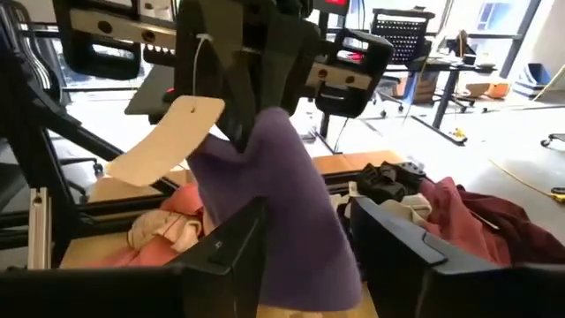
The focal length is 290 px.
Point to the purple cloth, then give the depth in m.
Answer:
(291, 194), 0.109 m

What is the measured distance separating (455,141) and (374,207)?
3.32 m

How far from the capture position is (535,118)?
3688 mm

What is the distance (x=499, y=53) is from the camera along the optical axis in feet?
13.15

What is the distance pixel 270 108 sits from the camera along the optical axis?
12.2 cm

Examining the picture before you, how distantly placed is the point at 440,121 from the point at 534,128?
1.26 meters

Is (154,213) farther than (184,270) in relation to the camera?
Yes

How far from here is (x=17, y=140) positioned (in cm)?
37.8

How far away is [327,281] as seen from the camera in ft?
0.36

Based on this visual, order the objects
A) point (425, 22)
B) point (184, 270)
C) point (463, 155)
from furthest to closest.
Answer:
point (463, 155)
point (425, 22)
point (184, 270)

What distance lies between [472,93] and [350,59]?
4563 mm

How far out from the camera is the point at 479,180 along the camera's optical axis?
2360 millimetres

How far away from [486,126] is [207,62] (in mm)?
4043

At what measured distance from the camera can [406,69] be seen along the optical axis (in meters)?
2.29

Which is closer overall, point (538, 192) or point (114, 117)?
point (538, 192)

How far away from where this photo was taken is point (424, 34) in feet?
7.17

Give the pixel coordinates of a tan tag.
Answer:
(163,140)

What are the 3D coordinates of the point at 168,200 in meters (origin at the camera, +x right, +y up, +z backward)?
(-0.207, -0.073, -0.492)

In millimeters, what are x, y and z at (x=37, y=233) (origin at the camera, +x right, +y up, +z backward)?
(-359, -107, -405)
